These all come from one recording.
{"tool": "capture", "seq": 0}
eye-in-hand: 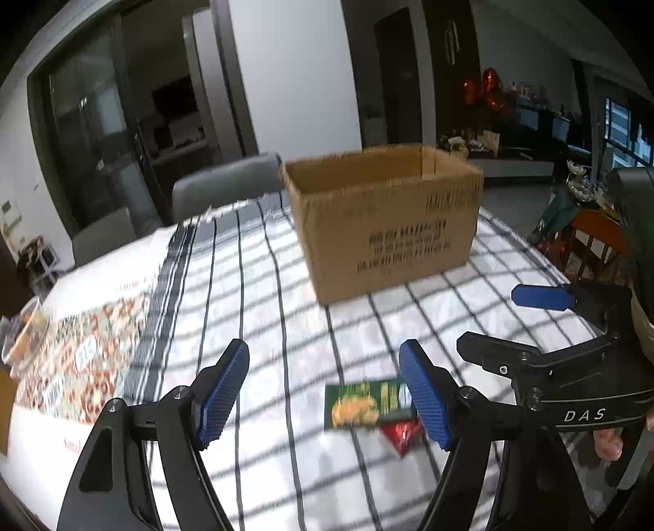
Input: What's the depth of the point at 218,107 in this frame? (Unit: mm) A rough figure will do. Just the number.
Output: 1140
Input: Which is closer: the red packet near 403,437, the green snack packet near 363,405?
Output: red packet
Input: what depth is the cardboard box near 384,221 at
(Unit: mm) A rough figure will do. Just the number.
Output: 256
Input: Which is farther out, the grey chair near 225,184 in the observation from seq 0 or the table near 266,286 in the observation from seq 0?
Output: grey chair
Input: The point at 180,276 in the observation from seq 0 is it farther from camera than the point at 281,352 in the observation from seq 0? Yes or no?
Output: yes
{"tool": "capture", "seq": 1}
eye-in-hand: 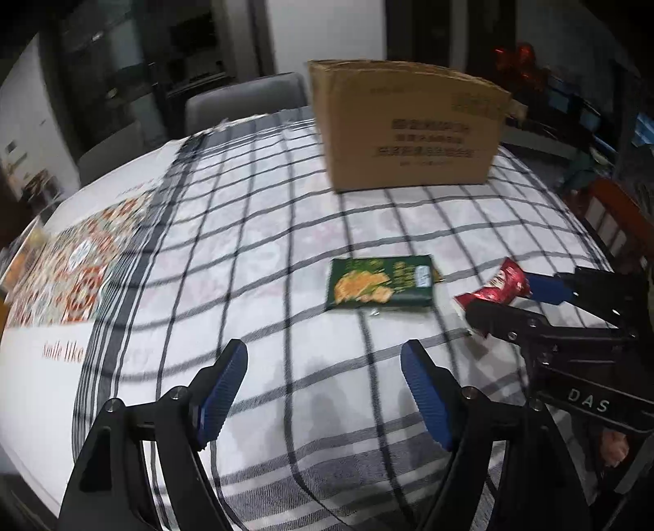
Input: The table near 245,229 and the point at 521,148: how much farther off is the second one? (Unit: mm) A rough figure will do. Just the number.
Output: 1532
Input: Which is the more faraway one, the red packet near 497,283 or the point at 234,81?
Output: point at 234,81
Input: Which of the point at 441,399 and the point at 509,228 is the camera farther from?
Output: point at 509,228
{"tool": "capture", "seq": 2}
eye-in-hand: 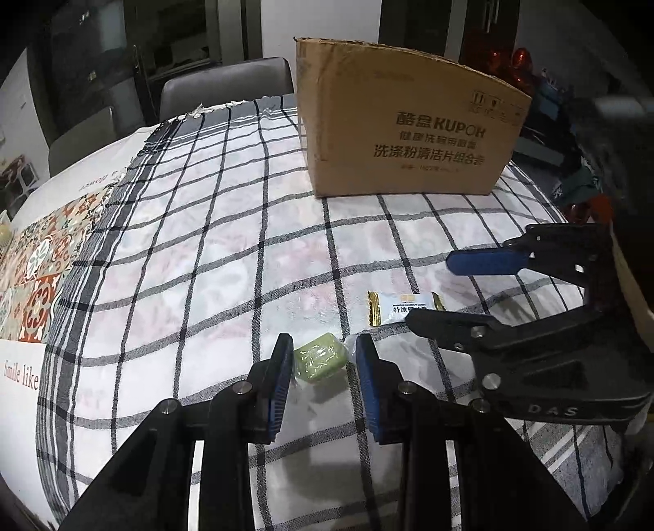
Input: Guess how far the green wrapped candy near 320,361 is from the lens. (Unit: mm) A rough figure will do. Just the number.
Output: 111
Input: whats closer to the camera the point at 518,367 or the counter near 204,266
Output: point at 518,367
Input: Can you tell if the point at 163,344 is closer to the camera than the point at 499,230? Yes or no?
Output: yes
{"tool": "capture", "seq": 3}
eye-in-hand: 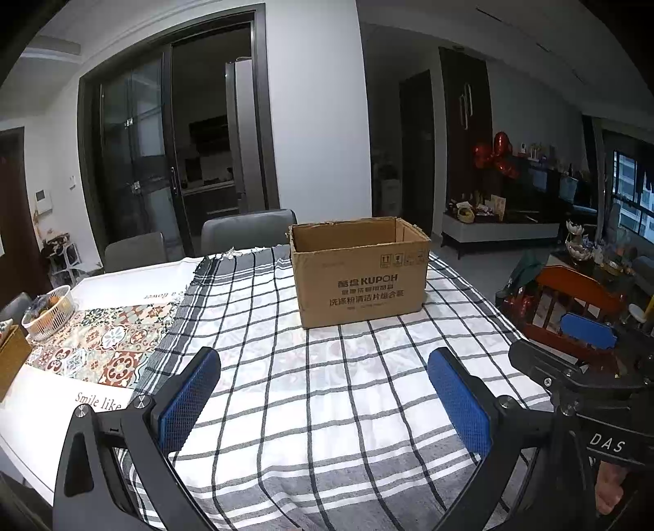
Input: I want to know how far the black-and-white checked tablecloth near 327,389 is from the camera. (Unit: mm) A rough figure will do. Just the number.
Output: 333
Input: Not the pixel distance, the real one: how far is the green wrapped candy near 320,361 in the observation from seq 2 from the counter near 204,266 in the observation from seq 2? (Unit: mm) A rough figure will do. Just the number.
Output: 137
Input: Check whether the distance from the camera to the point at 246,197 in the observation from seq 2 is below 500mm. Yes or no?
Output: yes
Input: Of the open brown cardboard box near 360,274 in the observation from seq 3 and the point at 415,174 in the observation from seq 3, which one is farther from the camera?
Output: point at 415,174 in the observation from seq 3
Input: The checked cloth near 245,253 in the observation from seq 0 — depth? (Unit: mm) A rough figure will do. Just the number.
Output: 455
